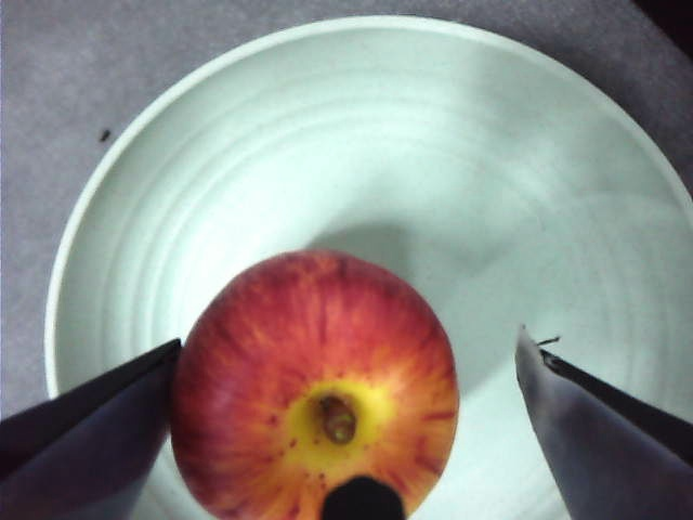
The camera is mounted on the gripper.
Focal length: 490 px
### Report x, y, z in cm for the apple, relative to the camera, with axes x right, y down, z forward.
(-0.8, 2.4, 9.7)

